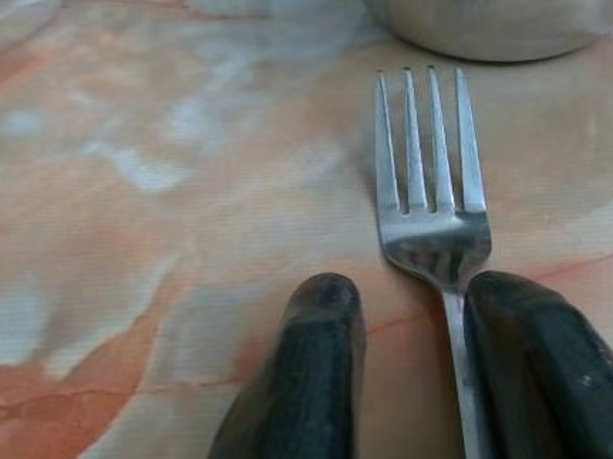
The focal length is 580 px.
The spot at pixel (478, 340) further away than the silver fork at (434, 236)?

no

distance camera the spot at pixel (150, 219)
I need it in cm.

Close to 13.2 cm.

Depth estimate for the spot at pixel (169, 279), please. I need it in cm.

The camera is 12.1 cm from the spot at pixel (169, 279).

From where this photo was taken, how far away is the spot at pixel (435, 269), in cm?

Maybe 11.3 cm.

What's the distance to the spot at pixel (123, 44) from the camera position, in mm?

It's about 184 mm away.

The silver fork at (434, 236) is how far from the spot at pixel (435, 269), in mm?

The distance is about 9 mm.

